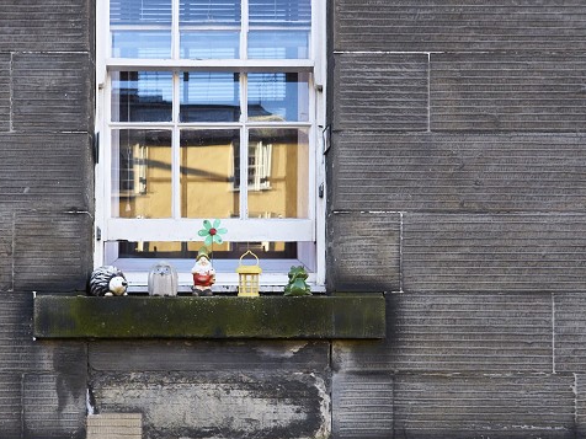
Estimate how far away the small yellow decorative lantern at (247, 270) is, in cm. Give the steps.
Endpoints: (249, 249), (249, 297)
Actual size ≈ 29.0 cm
Size in the image = 297 - 249 = 48 px
Focal length ≈ 870 px
Distance = focal length * actual size / size in the image = 870 * 29.0 / 48 = 525.6 cm
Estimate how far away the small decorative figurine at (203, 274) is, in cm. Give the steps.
Endpoints: (203, 247), (205, 295)
Actual size ≈ 28.9 cm
Size in the image = sqrt((205 - 203)^2 + (295 - 247)^2) = 48 px
Distance = focal length * actual size / size in the image = 870 * 28.9 / 48 = 523.8 cm
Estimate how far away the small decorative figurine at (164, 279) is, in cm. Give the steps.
Endpoints: (162, 262), (162, 296)
Actual size ≈ 20.0 cm
Size in the image = 296 - 262 = 34 px
Distance = focal length * actual size / size in the image = 870 * 20.0 / 34 = 511.8 cm
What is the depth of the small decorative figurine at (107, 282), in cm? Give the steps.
Endpoints: (87, 282), (128, 282)
Actual size ≈ 23.9 cm
Size in the image = 128 - 87 = 41 px
Distance = focal length * actual size / size in the image = 870 * 23.9 / 41 = 507.1 cm
